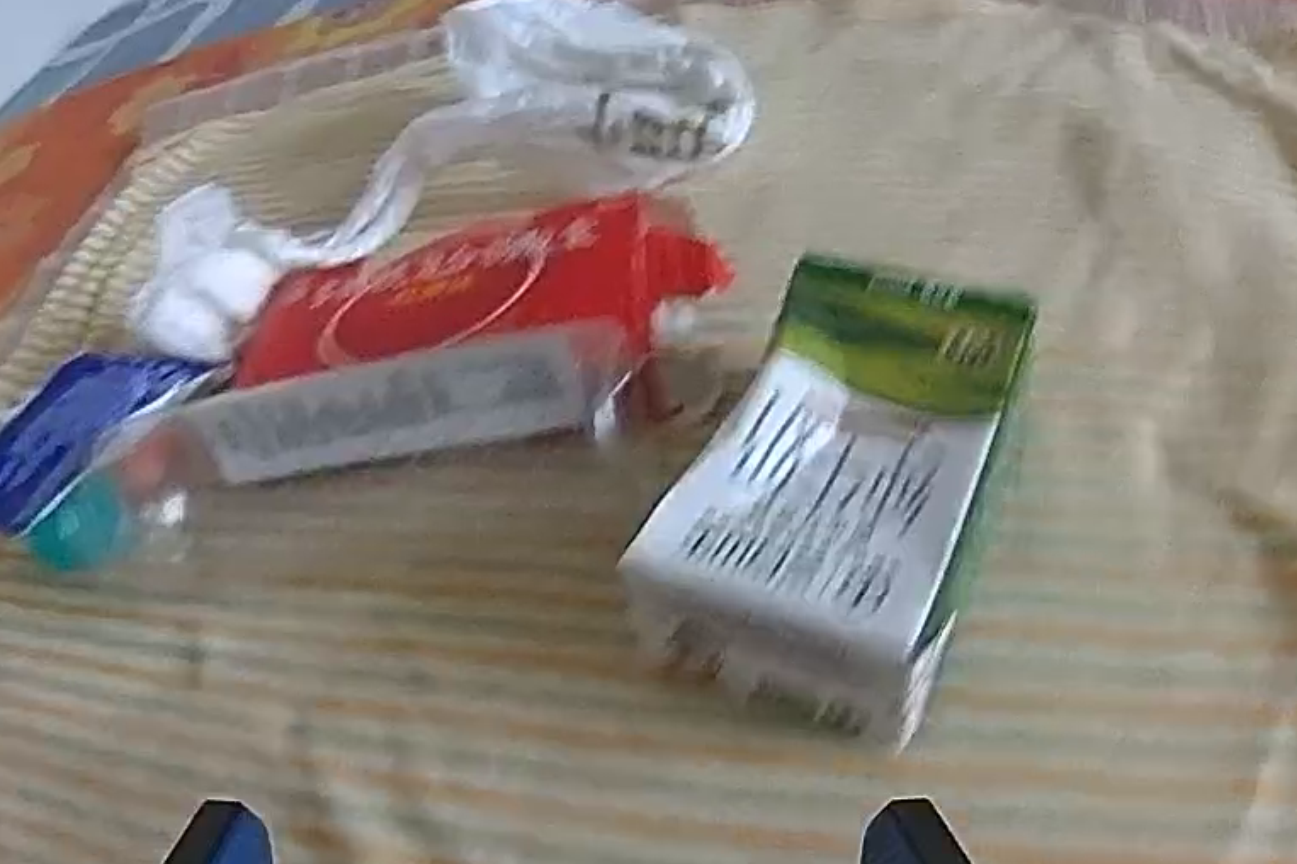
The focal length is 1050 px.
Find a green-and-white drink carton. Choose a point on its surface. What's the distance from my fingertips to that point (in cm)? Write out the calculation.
Where the fingertips would meet: pixel (575, 830), depth ≈ 12.9 cm
Green-and-white drink carton: pixel (833, 502), depth ≈ 21.2 cm
Forward = object depth − fingertip depth = 21.2 − 12.9 = 8.3 cm
Right of the fingertips ≈ 5.4 cm
Down from the fingertips ≈ -4.5 cm
Total distance = √(forward² + right² + down²) = √(8.3² + 5.4² + (-4.5)²) = 10.9 cm
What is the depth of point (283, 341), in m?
0.325
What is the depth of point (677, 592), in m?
0.209
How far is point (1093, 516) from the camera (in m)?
0.235
